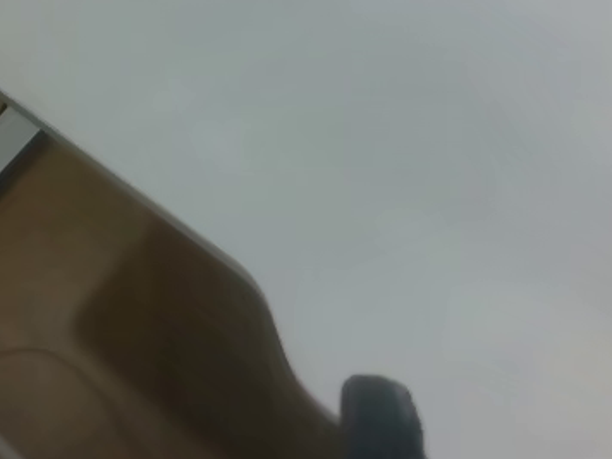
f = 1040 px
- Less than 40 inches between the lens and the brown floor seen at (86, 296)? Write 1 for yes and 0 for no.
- 0
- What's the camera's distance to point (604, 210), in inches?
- 16.6 inches
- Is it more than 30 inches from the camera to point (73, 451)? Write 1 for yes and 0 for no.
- 1
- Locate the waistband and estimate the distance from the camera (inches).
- not found
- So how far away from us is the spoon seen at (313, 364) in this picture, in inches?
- not in this picture
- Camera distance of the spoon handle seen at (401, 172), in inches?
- no spoon handle visible
